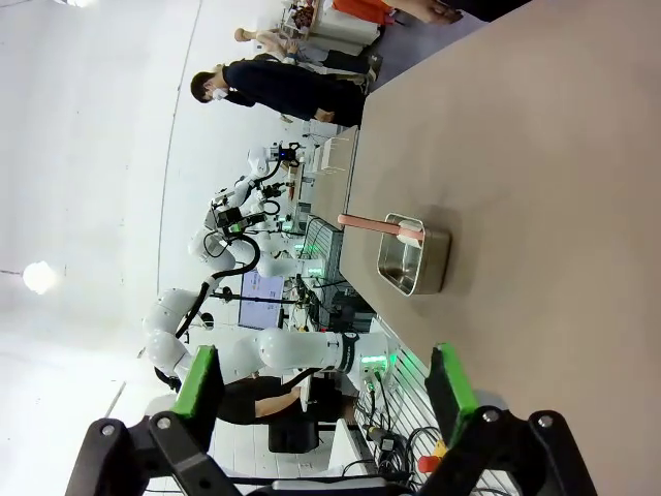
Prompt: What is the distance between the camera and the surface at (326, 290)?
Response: 2246 mm

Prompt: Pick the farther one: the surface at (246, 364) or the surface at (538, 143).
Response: the surface at (246, 364)

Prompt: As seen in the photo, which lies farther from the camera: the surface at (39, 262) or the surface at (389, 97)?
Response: the surface at (39, 262)

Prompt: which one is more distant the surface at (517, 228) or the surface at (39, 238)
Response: the surface at (39, 238)

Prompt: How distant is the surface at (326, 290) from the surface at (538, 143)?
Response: 1897 mm

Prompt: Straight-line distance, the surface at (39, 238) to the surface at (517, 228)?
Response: 5258 mm

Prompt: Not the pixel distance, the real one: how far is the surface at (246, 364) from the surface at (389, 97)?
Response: 840 mm

